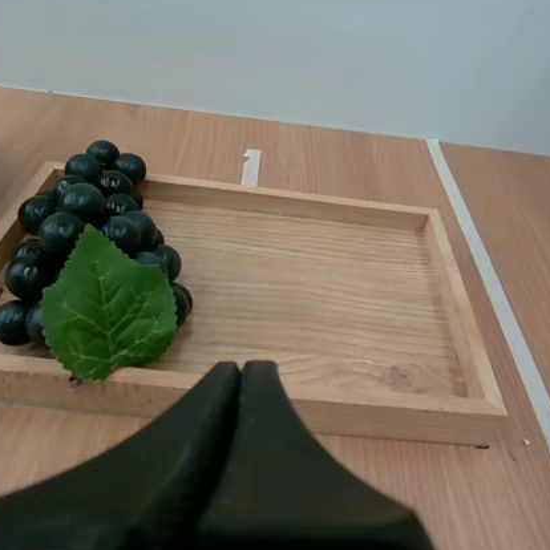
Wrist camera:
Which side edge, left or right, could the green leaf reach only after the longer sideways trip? right
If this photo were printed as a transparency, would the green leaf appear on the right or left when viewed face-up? left
